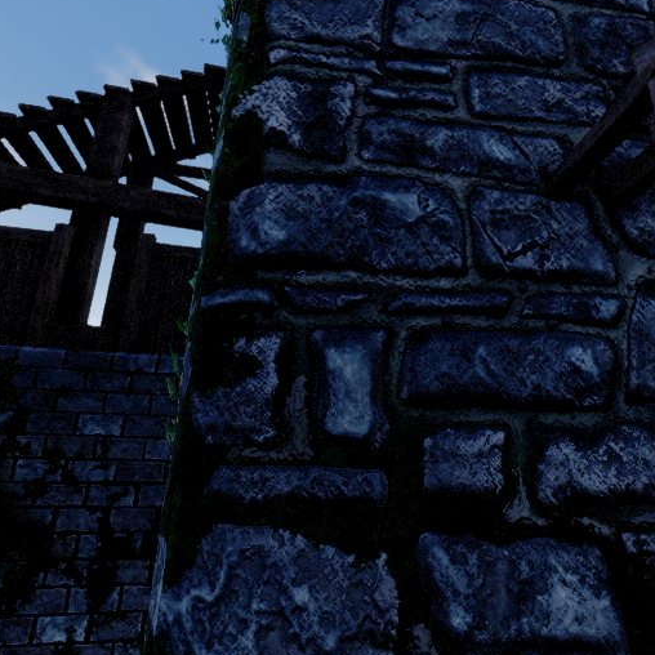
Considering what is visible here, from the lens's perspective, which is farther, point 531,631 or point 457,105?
point 457,105

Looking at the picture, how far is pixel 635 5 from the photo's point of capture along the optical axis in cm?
274

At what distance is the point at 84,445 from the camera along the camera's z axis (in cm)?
356

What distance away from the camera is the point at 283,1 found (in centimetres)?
250

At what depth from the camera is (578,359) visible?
1925 millimetres

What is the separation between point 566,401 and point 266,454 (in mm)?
1380

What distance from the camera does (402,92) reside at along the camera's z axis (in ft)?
7.71

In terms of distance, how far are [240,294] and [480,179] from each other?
142 cm

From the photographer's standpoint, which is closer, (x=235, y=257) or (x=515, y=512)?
(x=515, y=512)

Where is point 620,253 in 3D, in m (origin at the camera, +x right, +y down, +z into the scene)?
(1.57, -0.39, 2.12)

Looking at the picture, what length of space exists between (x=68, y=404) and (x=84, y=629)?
173 centimetres

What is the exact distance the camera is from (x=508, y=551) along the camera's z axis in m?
1.65

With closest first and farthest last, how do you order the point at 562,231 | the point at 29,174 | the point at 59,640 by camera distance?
the point at 562,231, the point at 59,640, the point at 29,174

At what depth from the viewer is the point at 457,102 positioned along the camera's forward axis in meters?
2.36

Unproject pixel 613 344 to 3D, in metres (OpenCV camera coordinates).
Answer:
(1.41, 0.09, 1.96)

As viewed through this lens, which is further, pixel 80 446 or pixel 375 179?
pixel 80 446

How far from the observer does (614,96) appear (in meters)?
2.47

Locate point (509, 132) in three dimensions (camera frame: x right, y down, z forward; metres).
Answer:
(1.05, -1.12, 2.32)

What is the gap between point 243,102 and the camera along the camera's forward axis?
7.69 ft

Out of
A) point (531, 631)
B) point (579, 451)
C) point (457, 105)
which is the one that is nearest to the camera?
point (531, 631)

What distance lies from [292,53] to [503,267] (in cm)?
170

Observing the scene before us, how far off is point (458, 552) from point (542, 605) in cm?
38

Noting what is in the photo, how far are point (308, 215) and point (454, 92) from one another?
47.5 inches
